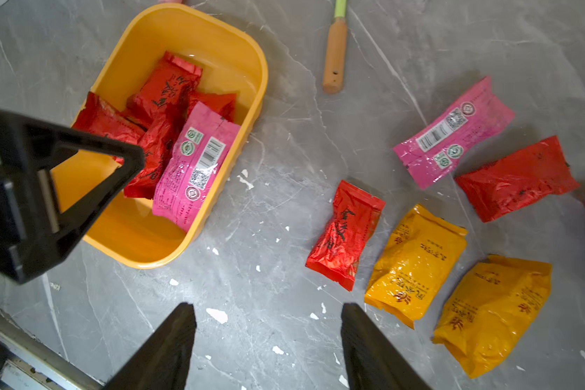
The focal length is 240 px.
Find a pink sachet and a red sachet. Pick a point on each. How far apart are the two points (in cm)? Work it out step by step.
Pink sachet: at (478, 116), depth ≈ 24.8 cm
Red sachet: at (333, 259), depth ≈ 24.9 cm
Gap across the image ≈ 20.8 cm
Depth gap = 24.9 − 24.8 = 0.1 cm
Straight-line distance = √(gap across the image² + depth gap²) = √(20.8² + 0.1²) = 20.8 cm
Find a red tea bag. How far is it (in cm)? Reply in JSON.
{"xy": [174, 78], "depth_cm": 28.2}
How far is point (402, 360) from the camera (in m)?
0.07
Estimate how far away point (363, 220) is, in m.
0.25
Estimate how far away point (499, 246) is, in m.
0.27
